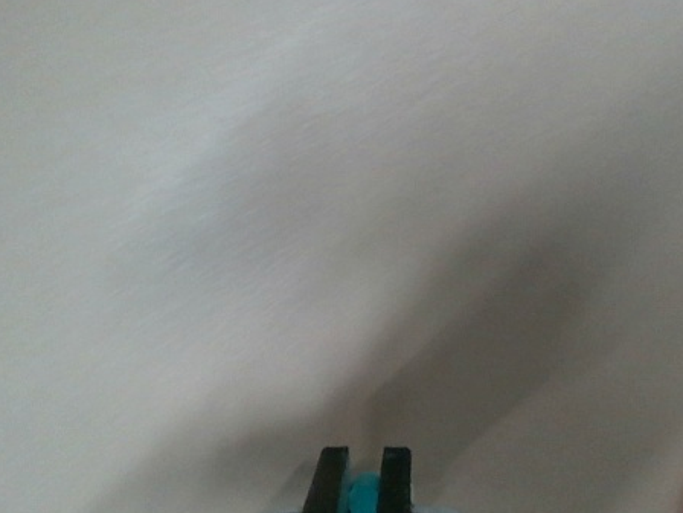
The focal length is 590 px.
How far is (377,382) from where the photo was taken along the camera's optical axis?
0.17 m

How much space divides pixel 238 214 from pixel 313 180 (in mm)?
22

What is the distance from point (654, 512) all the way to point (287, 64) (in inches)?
6.63

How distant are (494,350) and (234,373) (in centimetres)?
7.4

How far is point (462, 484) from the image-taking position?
17.0 centimetres

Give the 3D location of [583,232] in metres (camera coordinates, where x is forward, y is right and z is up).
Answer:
(0.160, 0.068, 0.007)

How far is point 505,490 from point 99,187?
0.14 meters

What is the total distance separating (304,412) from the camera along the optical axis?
0.555 ft

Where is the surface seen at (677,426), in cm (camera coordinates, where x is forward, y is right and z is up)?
(16.6, 10.0, -5.1)

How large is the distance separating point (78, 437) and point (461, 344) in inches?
4.35

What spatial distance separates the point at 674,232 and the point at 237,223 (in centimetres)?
12.3

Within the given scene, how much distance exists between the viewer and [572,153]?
0.16 m

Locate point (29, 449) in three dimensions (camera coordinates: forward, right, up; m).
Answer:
(0.173, -0.087, -0.054)

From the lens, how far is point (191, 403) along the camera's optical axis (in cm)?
17.0

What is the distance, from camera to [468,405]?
167 mm

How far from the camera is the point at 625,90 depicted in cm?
15.5

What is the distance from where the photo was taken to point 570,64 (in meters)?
0.15

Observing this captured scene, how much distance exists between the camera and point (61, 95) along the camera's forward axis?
0.16 metres
